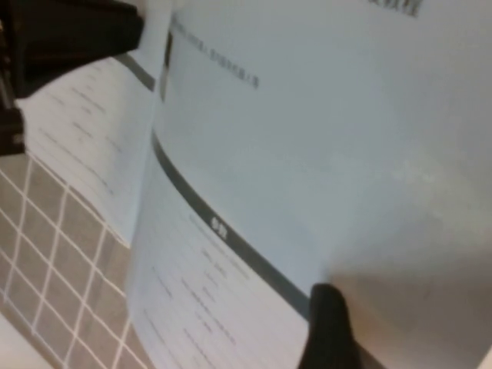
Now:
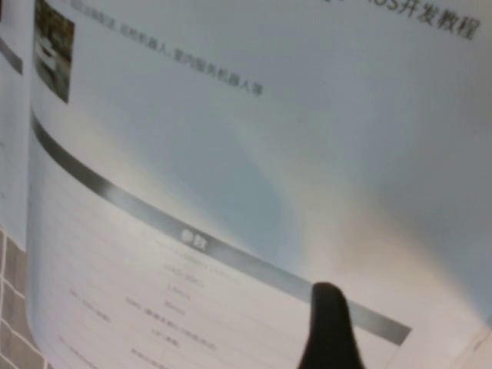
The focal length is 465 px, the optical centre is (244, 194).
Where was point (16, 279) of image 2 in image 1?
[107, 268]
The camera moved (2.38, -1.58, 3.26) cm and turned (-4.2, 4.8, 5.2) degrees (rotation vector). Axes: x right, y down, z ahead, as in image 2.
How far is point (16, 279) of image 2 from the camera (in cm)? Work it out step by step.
Same point in image 1: (107, 268)
Lens distortion: small
With the camera's turn undone = (107, 268) rotated by (4.2, -4.8, -5.2) degrees = (71, 249)
Shift in x = 71 − 16 = 55 px
Pixels from centre = 71 − 244 = -173 px
Depth = (focal length × move right − pixels from centre × move ahead) ÷ shift = (465 × 2.38 − (-173) × 3.26) ÷ 55 = (1106.7 − (-563.98)) ÷ 55 = 1670.68 ÷ 55 = 30.4 cm
